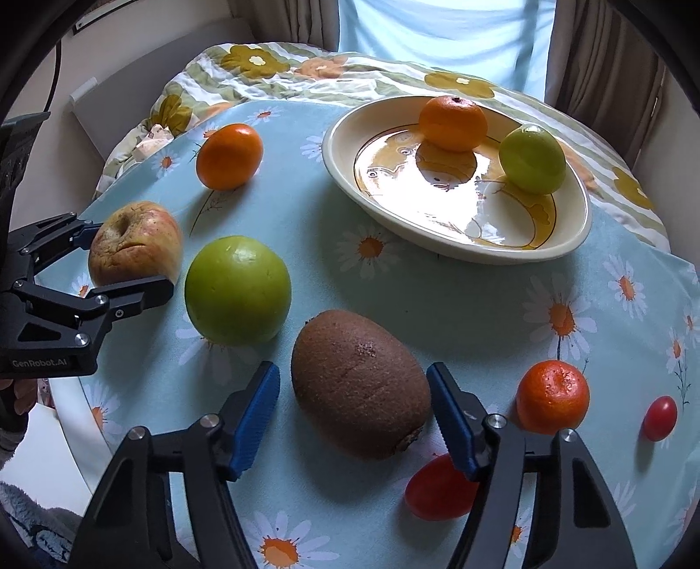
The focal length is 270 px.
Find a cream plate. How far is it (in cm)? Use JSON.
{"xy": [455, 204], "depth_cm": 16.3}
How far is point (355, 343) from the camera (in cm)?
9.7
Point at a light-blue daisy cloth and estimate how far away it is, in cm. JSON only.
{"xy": [358, 516], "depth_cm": 9.4}
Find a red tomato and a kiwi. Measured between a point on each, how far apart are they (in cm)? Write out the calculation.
Red tomato: pixel (438, 493), depth ≈ 7.8 cm
Kiwi: pixel (361, 388), depth ≈ 8.8 cm
Offset across the image ≈ 5.2 cm
Depth offset = 8.8 - 7.8 = 1.0 cm
Total distance = √(offset across the image² + depth offset²) = √(5.2² + 1.0²) = 5.3 cm
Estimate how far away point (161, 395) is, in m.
0.125
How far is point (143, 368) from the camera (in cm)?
13.3
